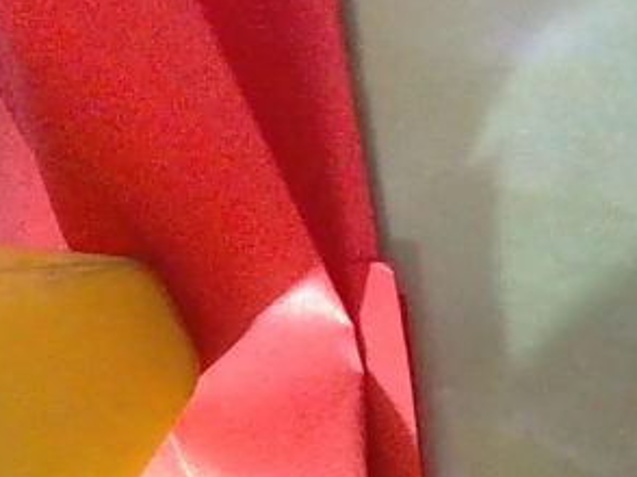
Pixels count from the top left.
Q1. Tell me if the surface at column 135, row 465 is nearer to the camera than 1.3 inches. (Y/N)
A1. N

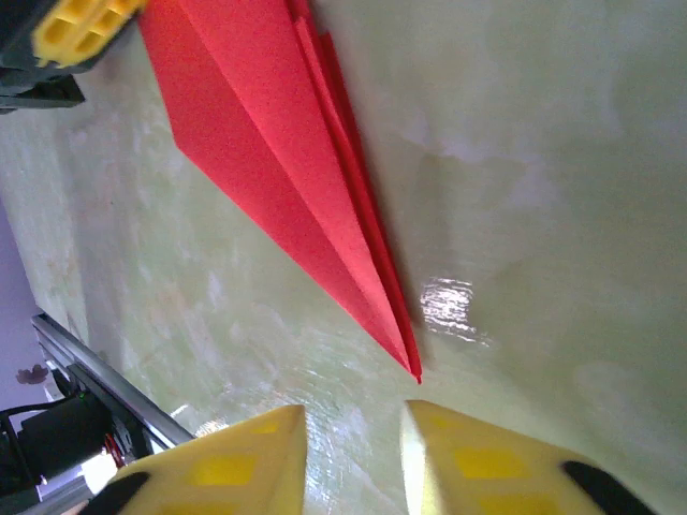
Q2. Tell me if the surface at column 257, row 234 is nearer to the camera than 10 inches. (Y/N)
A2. Y

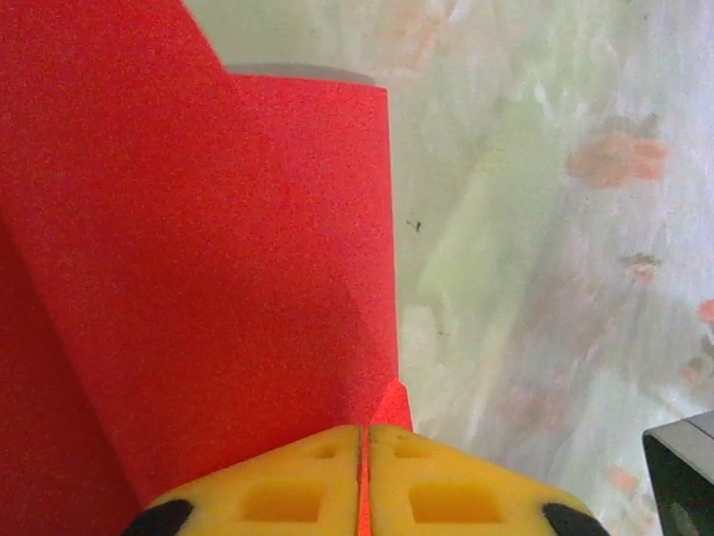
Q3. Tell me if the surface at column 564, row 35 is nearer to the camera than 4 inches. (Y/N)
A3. N

